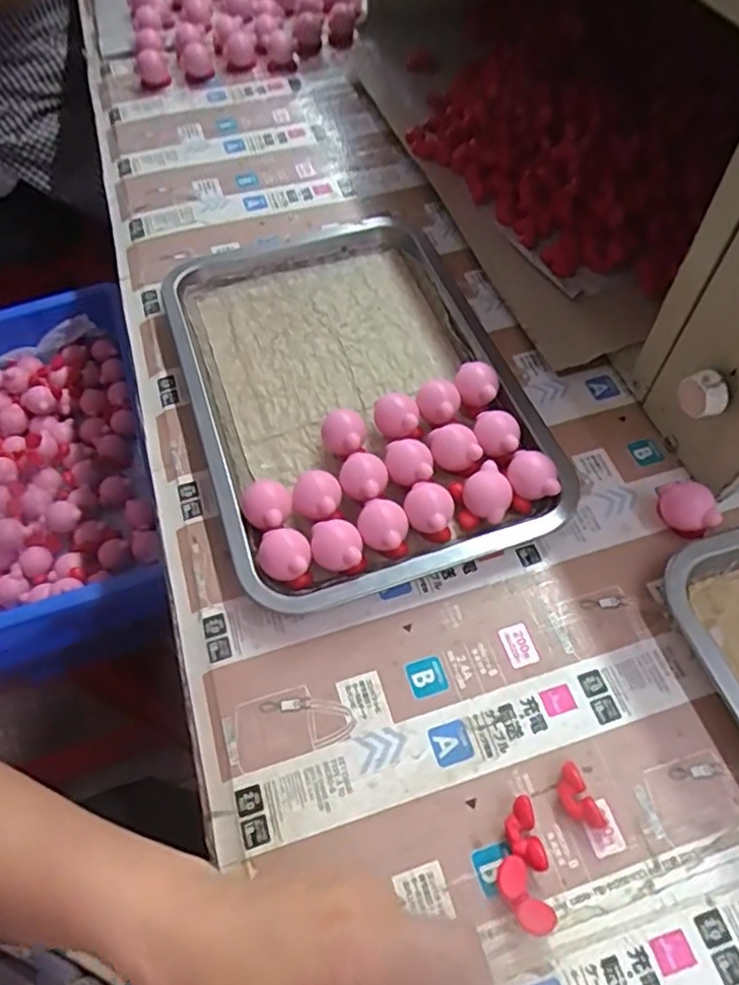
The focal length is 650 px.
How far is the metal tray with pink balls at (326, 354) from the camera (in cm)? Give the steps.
Edges: (328, 230), (424, 578)
Real size ≈ 25.4 cm
Size in the image = √((424 − 328)² + (578 − 230)²) = 361 px
Depth = focal length × real size / size in the image = 650 × 25.4 / 361 = 45.7 cm
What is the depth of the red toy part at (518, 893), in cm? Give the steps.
Edges: (502, 860), (547, 934)
Real size ≈ 4.0 cm
Size in the image = √((547 − 502)² + (934 − 860)²) = 87 px
Depth = focal length × real size / size in the image = 650 × 4.0 / 87 = 29.9 cm
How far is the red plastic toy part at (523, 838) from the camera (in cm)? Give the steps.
Edges: (516, 797), (539, 872)
Real size ≈ 3.8 cm
Size in the image = √((539 − 516)² + (872 − 797)²) = 78 px
Depth = focal length × real size / size in the image = 650 × 3.8 / 78 = 31.7 cm
